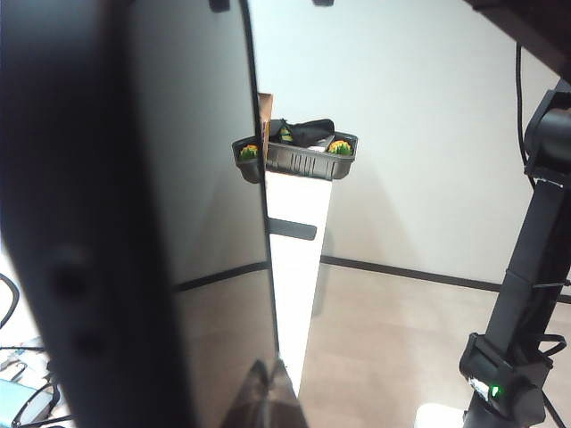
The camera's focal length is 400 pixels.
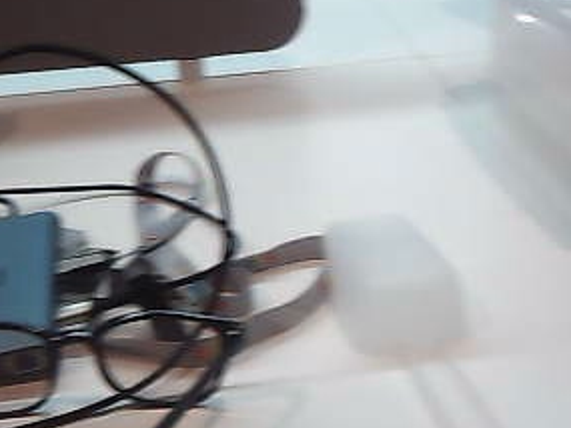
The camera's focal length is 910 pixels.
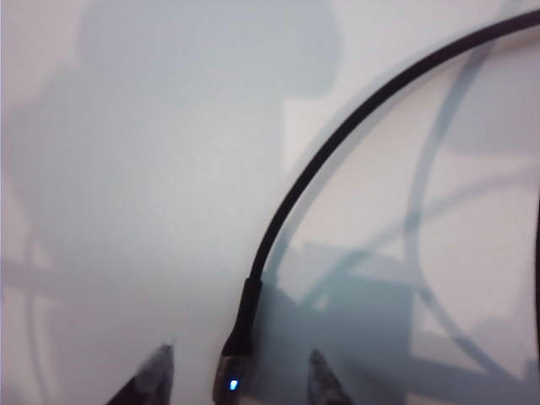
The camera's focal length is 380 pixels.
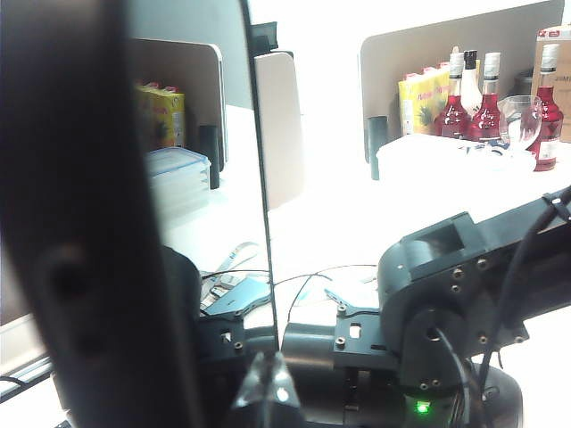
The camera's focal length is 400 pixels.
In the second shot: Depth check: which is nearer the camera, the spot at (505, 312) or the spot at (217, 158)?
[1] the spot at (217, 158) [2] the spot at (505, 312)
[2] the spot at (505, 312)
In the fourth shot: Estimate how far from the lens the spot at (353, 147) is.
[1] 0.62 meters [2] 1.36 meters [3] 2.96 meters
[2] 1.36 meters
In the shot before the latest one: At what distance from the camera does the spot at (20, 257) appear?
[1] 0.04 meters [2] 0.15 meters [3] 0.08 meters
[2] 0.15 meters
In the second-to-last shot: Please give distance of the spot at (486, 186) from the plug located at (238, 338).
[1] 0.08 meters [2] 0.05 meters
[1] 0.08 meters
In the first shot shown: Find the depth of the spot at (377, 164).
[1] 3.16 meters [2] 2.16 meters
[2] 2.16 meters
